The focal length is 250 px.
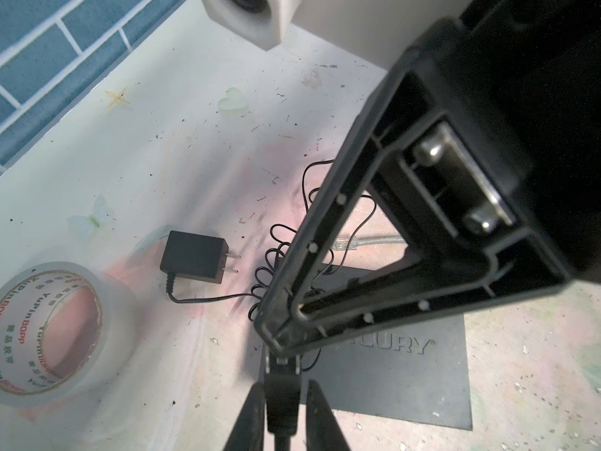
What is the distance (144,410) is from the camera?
185 mm

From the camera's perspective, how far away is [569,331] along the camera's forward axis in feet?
0.800

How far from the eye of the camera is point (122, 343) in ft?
0.612

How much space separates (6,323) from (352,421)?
0.277 metres

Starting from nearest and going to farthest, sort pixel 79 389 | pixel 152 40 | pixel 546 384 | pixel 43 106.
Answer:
1. pixel 79 389
2. pixel 546 384
3. pixel 43 106
4. pixel 152 40

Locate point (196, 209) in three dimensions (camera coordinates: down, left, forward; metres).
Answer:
(-0.014, 0.108, 0.253)

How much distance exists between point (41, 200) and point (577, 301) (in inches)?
21.08

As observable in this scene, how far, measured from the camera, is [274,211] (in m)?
0.261

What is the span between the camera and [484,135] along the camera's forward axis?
61 mm

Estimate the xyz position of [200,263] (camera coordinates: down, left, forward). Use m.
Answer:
(0.031, 0.086, 0.209)

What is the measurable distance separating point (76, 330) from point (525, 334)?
401mm

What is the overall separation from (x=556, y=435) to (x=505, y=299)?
0.259 metres

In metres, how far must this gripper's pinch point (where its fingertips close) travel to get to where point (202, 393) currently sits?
0.146

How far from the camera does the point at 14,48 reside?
0.816 ft

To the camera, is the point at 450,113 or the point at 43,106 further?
the point at 43,106

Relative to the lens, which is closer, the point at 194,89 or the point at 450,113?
the point at 450,113

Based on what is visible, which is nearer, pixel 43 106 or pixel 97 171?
pixel 97 171

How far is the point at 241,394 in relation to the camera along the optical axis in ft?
0.645

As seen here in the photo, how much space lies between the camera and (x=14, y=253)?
8.69 inches

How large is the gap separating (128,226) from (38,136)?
0.540ft

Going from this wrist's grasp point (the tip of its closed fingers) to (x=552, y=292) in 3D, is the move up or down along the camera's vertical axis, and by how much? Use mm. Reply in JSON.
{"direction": "up", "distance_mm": 43}

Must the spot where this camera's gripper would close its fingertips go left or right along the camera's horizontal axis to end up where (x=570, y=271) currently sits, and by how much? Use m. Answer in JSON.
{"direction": "right", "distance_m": 0.069}

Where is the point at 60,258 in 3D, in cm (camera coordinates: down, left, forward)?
(2.9, 22.9, 22.3)

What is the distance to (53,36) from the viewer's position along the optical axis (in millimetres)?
275

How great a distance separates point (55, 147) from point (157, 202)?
0.448 feet

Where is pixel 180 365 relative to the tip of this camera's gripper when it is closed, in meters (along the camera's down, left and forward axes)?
(0.052, 0.095, 0.110)

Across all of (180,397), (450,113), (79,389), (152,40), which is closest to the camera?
(450,113)
